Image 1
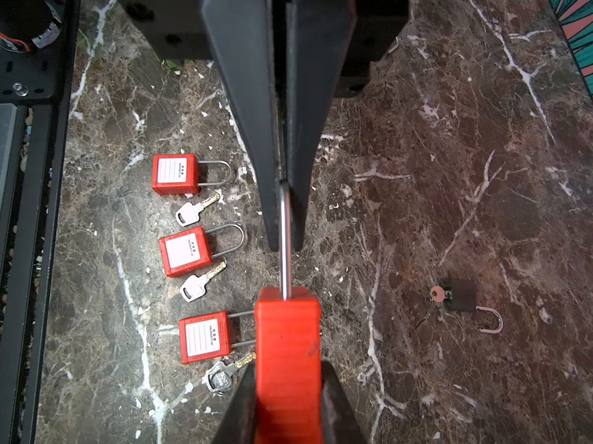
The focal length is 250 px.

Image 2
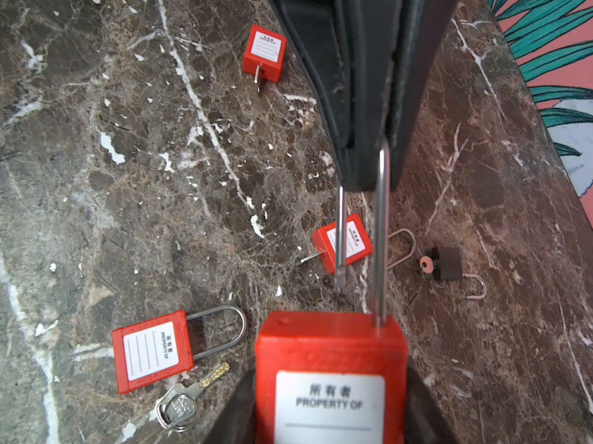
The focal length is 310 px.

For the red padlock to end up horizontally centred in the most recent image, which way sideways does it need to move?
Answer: right
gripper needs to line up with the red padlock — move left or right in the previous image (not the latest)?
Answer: left
